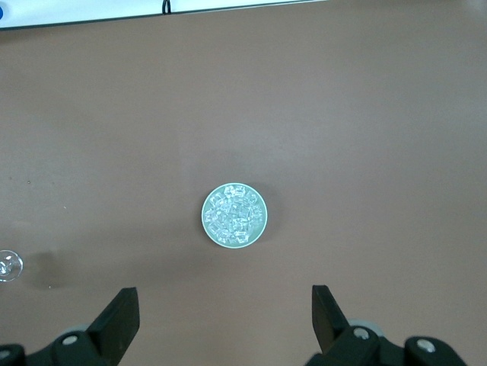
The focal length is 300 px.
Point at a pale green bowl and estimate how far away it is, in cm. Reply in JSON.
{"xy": [207, 206], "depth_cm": 60.9}
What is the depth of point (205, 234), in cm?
65.2
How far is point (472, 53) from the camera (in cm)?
65.8
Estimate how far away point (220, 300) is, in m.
0.658
